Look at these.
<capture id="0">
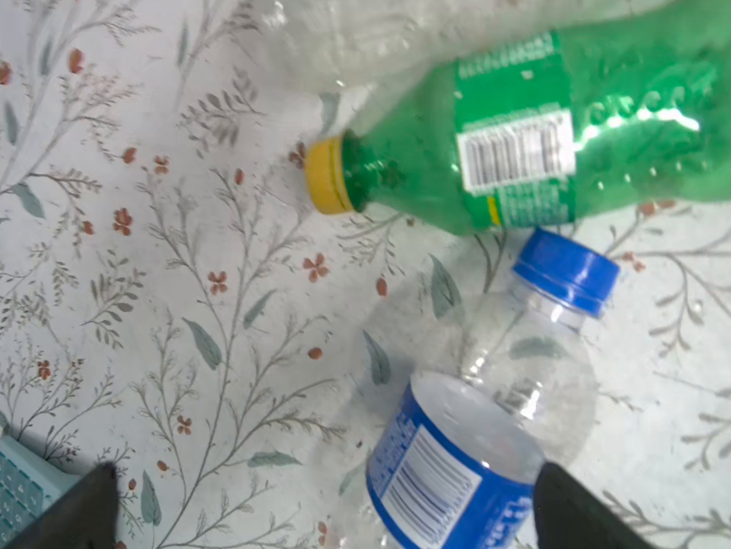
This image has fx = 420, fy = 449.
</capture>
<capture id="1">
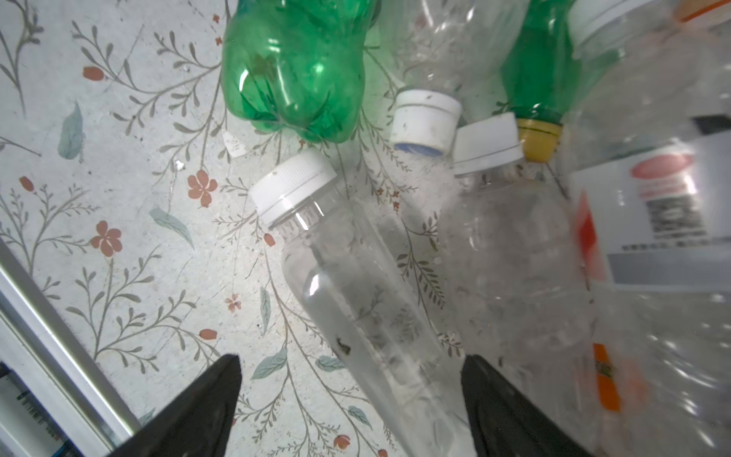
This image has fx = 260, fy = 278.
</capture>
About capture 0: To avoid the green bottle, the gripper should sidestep left.
